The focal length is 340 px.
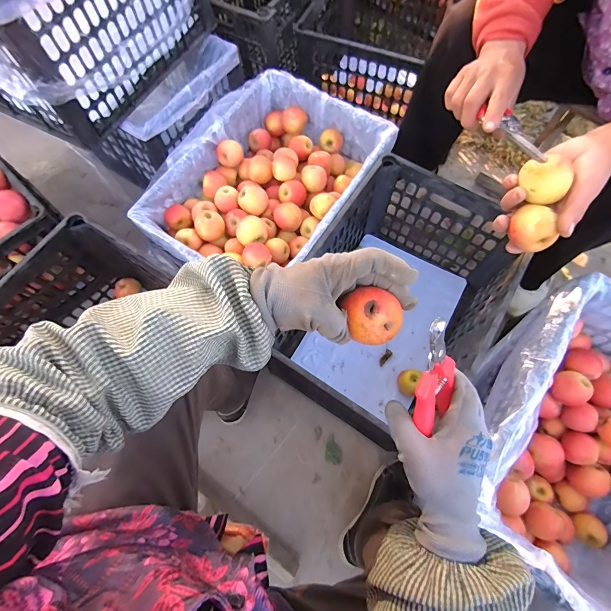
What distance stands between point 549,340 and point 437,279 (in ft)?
1.19

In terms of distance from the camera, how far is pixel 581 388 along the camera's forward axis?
635 millimetres

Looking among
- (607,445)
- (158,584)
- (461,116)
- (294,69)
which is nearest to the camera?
(158,584)

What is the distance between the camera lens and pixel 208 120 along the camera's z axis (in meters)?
0.78

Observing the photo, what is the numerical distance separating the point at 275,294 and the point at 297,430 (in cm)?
56.3

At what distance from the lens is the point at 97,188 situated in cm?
103.6

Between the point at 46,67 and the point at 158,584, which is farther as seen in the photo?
the point at 46,67

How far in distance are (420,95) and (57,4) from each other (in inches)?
25.22

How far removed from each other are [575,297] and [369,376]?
42.0cm

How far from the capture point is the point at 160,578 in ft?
0.64

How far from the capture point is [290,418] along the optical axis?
2.575 ft

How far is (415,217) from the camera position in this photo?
0.81 metres

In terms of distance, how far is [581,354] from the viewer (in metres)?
0.68

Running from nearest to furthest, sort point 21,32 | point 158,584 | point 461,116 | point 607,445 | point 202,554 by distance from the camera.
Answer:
point 158,584
point 202,554
point 461,116
point 21,32
point 607,445

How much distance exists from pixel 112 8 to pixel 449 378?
2.790ft

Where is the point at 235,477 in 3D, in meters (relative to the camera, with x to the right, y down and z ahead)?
(-0.152, 0.373, 0.743)

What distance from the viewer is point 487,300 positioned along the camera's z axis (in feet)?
2.25

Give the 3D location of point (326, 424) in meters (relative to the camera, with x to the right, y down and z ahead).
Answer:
(0.048, 0.269, 0.775)

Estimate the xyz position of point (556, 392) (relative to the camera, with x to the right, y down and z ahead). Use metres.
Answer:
(0.483, 0.167, 0.661)

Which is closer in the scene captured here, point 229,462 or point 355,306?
point 355,306

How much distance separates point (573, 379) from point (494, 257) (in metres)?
0.28

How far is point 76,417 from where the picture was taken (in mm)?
247

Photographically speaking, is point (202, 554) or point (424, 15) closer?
point (202, 554)
